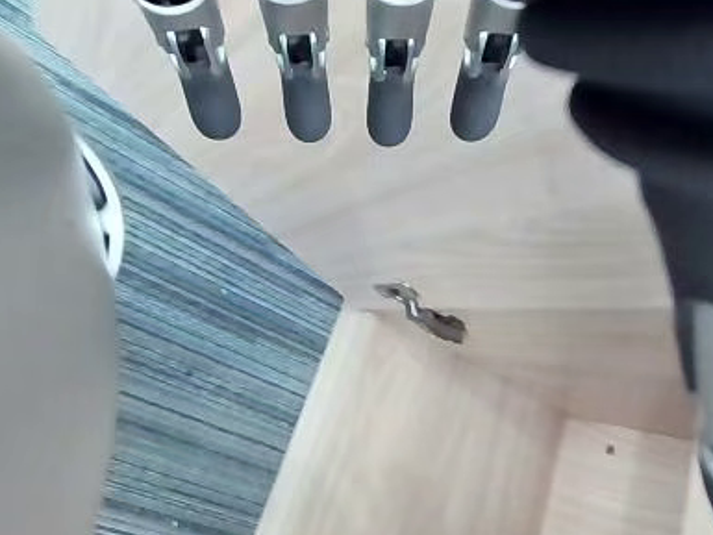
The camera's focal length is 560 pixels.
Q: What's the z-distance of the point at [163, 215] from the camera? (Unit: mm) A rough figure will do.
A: approximately 608 mm
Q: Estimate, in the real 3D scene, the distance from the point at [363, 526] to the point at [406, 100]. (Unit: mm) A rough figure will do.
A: approximately 559 mm
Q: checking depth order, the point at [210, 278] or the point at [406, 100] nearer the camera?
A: the point at [406, 100]
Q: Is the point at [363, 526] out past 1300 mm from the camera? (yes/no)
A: no
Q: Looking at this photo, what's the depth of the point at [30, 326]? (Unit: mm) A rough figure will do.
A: approximately 184 mm
